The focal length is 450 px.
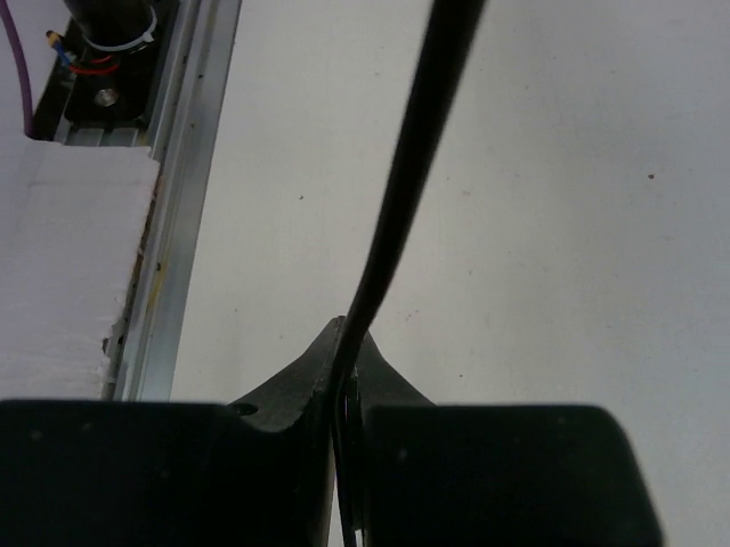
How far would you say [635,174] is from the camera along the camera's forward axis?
0.348 metres

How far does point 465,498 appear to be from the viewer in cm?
2.9

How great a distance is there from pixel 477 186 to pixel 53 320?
322 mm

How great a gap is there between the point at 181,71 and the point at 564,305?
1.281ft

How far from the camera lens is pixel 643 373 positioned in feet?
0.942

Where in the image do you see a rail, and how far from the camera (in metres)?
(183, 194), 0.351 metres

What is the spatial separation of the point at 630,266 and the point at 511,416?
0.336 meters

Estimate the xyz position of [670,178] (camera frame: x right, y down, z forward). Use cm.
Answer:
(23.9, -8.0, 34.7)

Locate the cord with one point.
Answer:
(413,149)

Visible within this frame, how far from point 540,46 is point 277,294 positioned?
330 millimetres

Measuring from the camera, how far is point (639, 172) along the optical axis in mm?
349

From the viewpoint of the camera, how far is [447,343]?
0.976ft

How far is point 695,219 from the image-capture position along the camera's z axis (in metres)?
0.331

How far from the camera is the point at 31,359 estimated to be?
0.295 m

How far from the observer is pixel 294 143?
1.203 ft

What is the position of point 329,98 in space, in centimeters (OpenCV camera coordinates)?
(-3.1, -15.8, 38.6)

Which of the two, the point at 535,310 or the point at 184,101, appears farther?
the point at 184,101

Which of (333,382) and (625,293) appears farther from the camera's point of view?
(625,293)
